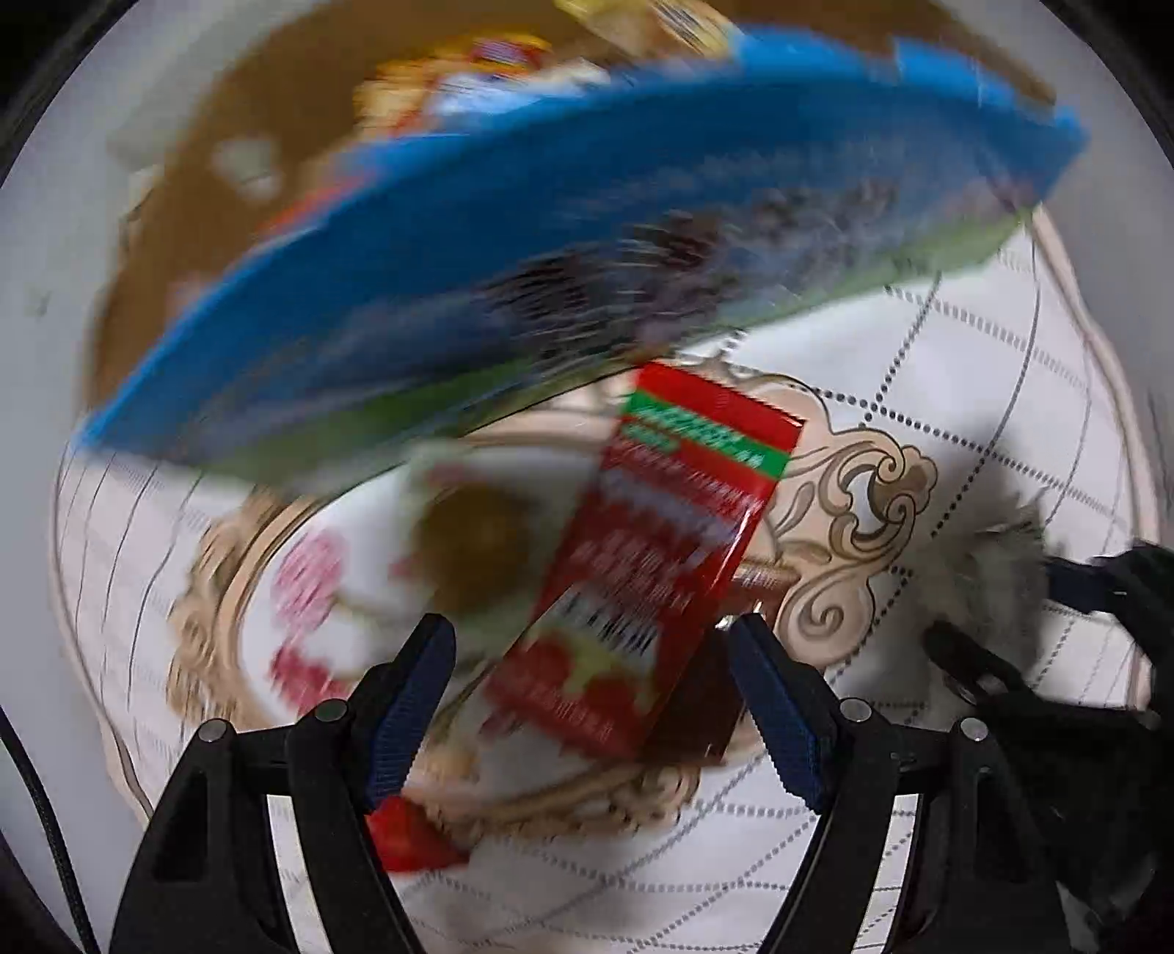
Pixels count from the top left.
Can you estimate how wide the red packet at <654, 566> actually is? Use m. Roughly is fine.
0.06 m
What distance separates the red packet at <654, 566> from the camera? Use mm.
141 mm
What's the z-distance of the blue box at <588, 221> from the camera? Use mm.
65 mm
